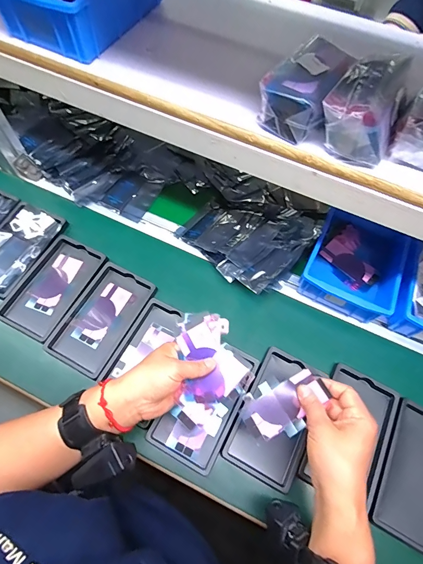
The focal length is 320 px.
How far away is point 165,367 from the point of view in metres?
0.35

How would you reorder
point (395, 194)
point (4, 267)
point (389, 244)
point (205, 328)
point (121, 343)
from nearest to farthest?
point (395, 194)
point (205, 328)
point (121, 343)
point (4, 267)
point (389, 244)

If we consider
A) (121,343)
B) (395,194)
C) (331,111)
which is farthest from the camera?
(121,343)

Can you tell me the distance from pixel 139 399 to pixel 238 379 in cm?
11.7

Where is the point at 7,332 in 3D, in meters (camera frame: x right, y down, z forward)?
(-0.299, 0.074, 0.471)

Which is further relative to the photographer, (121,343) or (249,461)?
(121,343)

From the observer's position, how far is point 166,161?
0.61 metres

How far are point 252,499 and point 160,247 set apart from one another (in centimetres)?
38.4

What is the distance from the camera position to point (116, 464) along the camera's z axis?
1.074ft

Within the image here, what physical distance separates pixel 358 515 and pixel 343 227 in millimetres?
425

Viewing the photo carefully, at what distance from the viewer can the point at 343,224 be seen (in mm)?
567

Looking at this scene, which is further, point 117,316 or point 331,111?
point 117,316

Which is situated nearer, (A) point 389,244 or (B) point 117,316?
(B) point 117,316

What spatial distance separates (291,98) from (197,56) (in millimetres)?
212

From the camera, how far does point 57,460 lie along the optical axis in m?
0.35

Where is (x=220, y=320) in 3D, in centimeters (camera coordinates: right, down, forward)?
(1.1, 4.9, 40.7)

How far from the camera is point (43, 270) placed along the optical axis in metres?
0.51

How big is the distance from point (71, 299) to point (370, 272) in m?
0.47

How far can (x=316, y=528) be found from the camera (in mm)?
313

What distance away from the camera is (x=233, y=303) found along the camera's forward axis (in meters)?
0.51

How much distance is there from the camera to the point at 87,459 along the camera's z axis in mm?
346

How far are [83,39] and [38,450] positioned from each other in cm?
45.0

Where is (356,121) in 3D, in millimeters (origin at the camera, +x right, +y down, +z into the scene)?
(131, -146, 292)
